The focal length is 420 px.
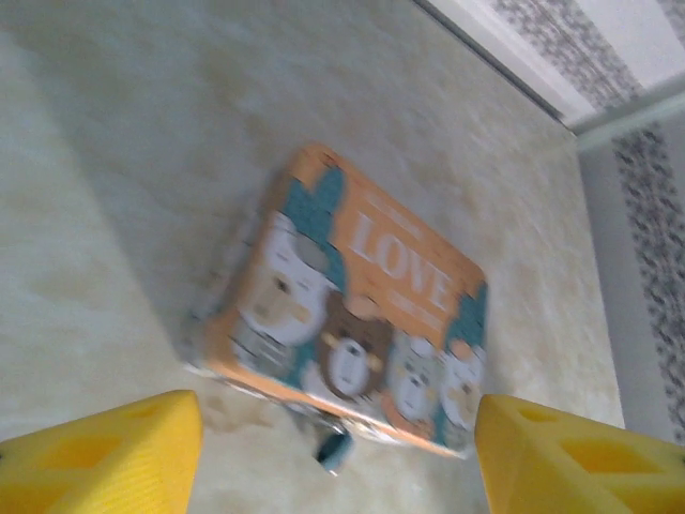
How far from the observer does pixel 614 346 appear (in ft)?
2.177

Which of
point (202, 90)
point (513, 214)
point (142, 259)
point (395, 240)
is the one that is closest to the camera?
point (142, 259)

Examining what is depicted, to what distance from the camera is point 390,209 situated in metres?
0.255

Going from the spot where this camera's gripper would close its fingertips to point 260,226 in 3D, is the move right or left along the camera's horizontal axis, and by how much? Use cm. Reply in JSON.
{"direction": "left", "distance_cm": 3.7}

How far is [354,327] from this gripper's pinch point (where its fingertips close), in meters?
0.124

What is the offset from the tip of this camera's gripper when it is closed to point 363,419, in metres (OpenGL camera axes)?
(0.013, -0.044, -0.114)

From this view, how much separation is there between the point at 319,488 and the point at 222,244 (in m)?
0.165

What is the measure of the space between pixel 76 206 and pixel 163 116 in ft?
0.255

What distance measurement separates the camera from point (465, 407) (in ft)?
0.849

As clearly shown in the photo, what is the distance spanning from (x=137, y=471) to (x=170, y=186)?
0.208 metres

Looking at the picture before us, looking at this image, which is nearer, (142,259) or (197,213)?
(142,259)

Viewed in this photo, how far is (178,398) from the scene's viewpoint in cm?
8.5

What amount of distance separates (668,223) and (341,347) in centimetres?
68.1

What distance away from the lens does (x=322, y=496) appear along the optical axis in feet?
0.869

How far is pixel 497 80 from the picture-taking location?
0.571 metres

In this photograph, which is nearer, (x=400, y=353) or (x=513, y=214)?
(x=400, y=353)

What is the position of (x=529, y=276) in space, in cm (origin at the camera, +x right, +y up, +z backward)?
(23.2, -1.9, -50.3)

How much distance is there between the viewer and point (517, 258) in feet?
1.618

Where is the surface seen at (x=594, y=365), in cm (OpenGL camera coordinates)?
(35.0, -14.2, -56.4)

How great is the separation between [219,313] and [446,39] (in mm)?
471

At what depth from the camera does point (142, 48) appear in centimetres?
25.6

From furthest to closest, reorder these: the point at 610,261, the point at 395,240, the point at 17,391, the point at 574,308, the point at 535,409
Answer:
1. the point at 610,261
2. the point at 574,308
3. the point at 395,240
4. the point at 17,391
5. the point at 535,409

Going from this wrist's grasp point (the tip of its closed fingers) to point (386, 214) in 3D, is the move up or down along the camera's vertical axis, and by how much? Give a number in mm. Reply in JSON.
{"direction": "up", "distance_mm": 62}

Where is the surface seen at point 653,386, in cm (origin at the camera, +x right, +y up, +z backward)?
(47.2, -18.6, -61.8)

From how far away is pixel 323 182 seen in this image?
0.225 m

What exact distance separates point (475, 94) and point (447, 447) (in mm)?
433

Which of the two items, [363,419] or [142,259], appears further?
[142,259]
